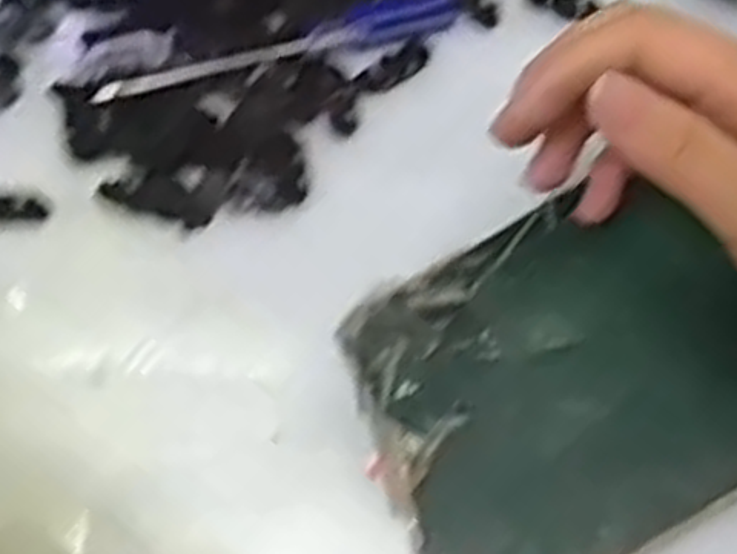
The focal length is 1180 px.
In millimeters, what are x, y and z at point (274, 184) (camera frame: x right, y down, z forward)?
(-31, -31, 405)

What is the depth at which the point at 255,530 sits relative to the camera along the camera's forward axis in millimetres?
361

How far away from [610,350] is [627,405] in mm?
18

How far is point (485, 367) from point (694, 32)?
4.57 inches

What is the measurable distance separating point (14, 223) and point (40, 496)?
9.4 centimetres

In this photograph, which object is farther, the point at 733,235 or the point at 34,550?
the point at 34,550

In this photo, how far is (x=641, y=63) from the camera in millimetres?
291

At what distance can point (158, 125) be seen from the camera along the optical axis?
418mm

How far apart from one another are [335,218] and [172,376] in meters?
0.073

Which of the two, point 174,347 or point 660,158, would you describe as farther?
point 174,347

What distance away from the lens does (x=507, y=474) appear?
13.29 inches

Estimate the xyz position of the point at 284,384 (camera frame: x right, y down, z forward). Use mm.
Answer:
(-25, 34, 375)

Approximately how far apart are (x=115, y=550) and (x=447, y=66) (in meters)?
0.194

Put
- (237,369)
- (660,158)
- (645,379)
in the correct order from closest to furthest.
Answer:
(660,158) → (645,379) → (237,369)

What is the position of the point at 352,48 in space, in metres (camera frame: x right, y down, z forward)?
(-0.005, -0.080, 0.419)

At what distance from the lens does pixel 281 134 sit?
0.412 meters

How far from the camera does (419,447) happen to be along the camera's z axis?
343mm

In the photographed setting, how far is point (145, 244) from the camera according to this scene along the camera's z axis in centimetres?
40.2

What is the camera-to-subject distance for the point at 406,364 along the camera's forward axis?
353 millimetres

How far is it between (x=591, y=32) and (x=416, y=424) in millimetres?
124

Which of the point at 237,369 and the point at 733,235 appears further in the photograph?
the point at 237,369

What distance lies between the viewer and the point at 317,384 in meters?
0.373

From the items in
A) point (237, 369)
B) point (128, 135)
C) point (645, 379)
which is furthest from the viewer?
point (128, 135)
